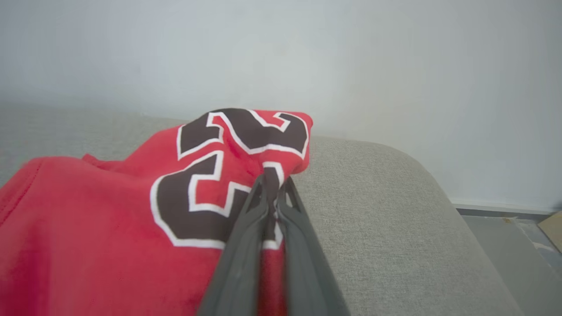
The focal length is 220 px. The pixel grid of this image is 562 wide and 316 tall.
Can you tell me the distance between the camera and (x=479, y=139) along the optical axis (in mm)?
475

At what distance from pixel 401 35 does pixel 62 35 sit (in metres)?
0.540

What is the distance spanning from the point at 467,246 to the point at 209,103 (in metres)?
0.436

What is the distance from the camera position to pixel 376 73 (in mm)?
375

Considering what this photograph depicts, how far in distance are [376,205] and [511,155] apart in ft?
1.808

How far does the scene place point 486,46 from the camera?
0.348 metres

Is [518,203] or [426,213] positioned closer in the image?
[426,213]

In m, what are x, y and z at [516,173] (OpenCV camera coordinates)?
(0.641, -0.001, 0.559)

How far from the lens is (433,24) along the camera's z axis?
12.89 inches

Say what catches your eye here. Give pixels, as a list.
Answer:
- garment [131, 228]
- floor [518, 236]

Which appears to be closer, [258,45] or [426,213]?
[426,213]

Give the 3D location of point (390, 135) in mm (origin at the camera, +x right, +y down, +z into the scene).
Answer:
(232, -83, 462)

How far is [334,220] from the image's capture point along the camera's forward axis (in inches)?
8.10

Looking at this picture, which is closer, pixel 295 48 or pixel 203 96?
pixel 295 48

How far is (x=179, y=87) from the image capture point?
381mm

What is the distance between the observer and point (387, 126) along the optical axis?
1.467ft

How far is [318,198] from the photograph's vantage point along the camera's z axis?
222 mm

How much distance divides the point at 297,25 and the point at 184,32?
6.85 inches
